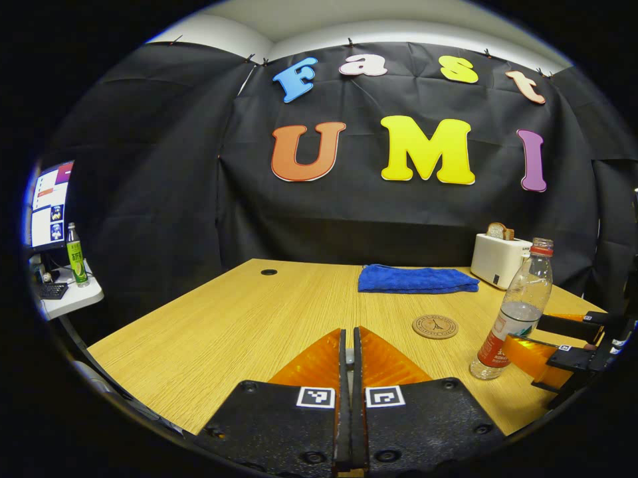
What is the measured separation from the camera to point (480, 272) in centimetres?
52.1

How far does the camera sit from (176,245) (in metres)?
0.72

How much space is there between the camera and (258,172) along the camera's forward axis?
0.82m

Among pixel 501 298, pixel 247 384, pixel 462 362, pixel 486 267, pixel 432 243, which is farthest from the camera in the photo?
pixel 432 243

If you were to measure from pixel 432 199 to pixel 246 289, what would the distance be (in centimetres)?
66.0

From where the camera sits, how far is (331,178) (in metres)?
0.74

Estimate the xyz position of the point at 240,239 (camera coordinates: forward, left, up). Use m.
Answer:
(0.894, 0.346, -0.001)

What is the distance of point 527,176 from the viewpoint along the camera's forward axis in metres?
0.47

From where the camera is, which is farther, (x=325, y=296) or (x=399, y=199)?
(x=399, y=199)

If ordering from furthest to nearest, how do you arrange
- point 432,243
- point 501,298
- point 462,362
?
point 432,243 > point 501,298 > point 462,362

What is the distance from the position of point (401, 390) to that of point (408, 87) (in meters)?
1.02

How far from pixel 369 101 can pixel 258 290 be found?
34.25 inches

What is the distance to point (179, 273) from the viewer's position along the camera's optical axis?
0.72 metres

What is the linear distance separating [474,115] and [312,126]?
2.215ft

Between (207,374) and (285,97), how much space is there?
44.26 inches

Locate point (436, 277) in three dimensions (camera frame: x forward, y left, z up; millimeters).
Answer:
(523, -327, -124)

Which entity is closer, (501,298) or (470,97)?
(501,298)

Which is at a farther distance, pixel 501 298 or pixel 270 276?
pixel 270 276

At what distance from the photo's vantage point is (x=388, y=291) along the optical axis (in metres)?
0.50

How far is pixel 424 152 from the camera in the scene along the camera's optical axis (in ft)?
2.06

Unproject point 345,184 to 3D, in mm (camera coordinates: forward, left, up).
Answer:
(725, -89, 221)

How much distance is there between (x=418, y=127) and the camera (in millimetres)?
622

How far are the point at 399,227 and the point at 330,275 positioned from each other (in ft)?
0.97
